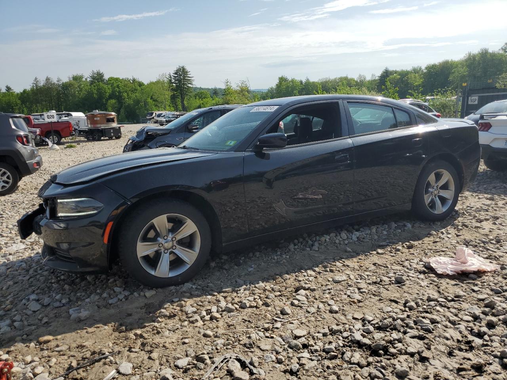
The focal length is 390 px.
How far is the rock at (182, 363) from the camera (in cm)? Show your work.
Edge pixels: (174, 365), (191, 360)
Actual size ≈ 11.5 cm
Apparent size = √((191 − 174)² + (365 − 360)²) = 18 px
Distance from the camera = focal length × actual size / apparent size = 390 × 11.5 / 18 = 249.2 cm
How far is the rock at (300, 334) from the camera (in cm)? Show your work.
Edge pixels: (292, 333), (306, 333)
Actual size ≈ 10.0 cm
Apparent size = 306 − 292 = 14 px
Distance from the camera = focal length × actual size / apparent size = 390 × 10.0 / 14 = 278.6 cm
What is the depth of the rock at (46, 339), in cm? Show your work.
Edge pixels: (37, 341), (53, 337)
Actual size ≈ 12.2 cm
Apparent size = √((53 − 37)² + (341 − 337)²) = 16 px
Distance from the camera = focal length × actual size / apparent size = 390 × 12.2 / 16 = 297.4 cm
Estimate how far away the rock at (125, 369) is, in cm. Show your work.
Edge pixels: (117, 368), (132, 368)
Actual size ≈ 9.5 cm
Apparent size = 132 − 117 = 15 px
Distance from the camera = focal length × actual size / apparent size = 390 × 9.5 / 15 = 247.0 cm
